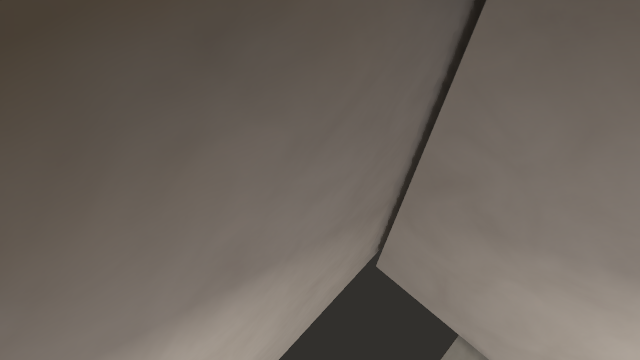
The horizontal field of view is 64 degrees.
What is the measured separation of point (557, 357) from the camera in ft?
7.62

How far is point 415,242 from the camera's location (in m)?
2.55

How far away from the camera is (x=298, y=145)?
3.808 feet

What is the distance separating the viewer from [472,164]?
1896 millimetres

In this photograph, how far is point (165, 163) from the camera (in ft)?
2.62

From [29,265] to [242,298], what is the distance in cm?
90.0

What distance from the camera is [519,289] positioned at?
219.1 centimetres

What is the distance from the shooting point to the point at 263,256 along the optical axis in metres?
1.46

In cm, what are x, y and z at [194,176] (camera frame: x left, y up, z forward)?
(21.9, 0.6, 89.0)

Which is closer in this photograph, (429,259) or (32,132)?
(32,132)

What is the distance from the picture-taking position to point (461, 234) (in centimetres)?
223.0

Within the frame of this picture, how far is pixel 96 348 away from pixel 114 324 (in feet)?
0.20

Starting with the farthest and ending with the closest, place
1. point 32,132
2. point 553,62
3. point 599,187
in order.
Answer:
point 599,187 > point 553,62 > point 32,132

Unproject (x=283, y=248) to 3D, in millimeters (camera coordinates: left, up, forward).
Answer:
(111, -209, 1559)

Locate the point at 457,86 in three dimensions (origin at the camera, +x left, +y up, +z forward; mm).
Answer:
(-459, 312, 1704)

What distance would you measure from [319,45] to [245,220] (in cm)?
45.5

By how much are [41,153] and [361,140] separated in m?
1.01

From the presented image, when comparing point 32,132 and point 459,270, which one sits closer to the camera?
point 32,132

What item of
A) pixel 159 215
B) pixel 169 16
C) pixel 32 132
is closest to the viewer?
pixel 32 132

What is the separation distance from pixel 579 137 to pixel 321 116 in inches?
32.78

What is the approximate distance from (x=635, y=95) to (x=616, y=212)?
1.422ft

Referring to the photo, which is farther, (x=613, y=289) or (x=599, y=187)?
(x=613, y=289)

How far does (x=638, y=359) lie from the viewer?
76.59 inches
